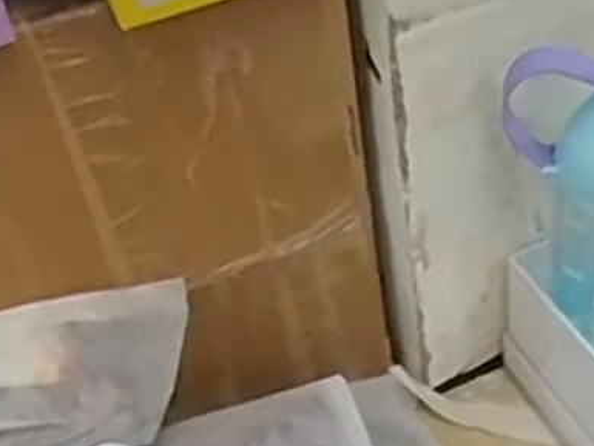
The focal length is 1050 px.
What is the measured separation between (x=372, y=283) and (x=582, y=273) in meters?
0.153

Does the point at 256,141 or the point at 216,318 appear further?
the point at 216,318

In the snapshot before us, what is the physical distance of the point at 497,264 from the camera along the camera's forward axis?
735 mm

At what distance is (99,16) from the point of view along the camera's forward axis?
54.7 centimetres

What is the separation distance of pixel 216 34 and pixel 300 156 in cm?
10.8

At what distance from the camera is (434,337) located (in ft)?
2.496

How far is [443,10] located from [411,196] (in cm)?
13.3

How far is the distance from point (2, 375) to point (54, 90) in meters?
0.164

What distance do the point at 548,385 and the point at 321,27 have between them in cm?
32.4

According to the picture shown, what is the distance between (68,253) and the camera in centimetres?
62.7

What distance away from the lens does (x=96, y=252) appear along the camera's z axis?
632 millimetres

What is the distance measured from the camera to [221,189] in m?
0.645

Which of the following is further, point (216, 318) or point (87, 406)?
point (216, 318)

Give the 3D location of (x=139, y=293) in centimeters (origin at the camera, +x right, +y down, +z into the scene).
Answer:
(-9.6, 4.4, 65.1)

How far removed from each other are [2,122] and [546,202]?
35.1 centimetres

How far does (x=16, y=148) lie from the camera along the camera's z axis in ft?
1.887

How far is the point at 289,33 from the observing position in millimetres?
589

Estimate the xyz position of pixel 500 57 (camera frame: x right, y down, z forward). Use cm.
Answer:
(12.4, -10.1, 63.2)

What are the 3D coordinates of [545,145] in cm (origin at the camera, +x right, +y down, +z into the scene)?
(15.6, -4.9, 64.8)

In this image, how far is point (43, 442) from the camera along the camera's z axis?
0.593m
